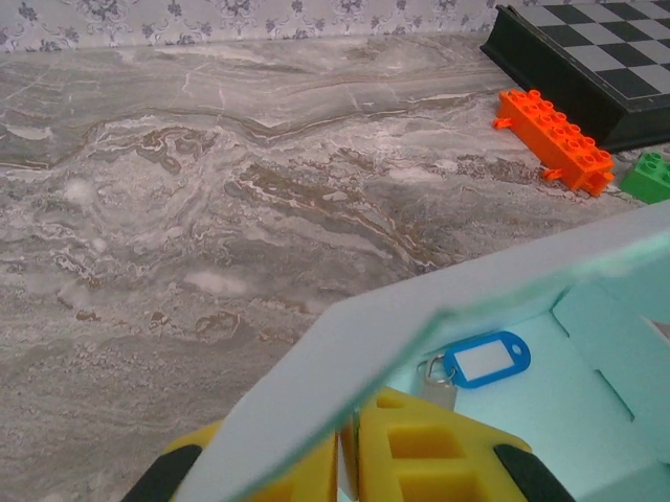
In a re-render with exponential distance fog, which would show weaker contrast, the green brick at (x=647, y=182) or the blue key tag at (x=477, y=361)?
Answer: The green brick
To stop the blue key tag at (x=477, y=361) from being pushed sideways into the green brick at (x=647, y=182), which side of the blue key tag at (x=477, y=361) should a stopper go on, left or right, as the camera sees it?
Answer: Right
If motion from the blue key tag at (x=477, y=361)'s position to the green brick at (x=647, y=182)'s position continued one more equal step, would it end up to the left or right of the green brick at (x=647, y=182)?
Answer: Right
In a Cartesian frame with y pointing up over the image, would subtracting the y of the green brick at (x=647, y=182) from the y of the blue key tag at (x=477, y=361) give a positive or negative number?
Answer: Negative
